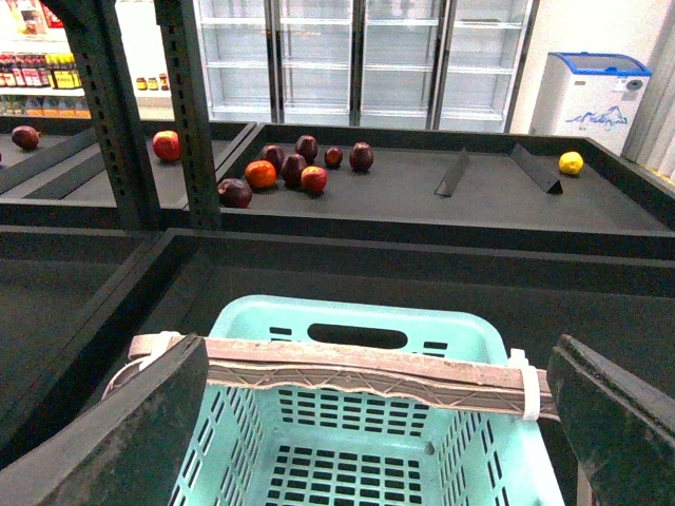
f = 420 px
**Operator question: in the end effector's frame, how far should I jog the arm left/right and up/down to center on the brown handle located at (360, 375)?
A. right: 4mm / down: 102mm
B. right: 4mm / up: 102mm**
A

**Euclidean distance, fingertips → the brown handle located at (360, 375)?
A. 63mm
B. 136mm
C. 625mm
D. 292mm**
B

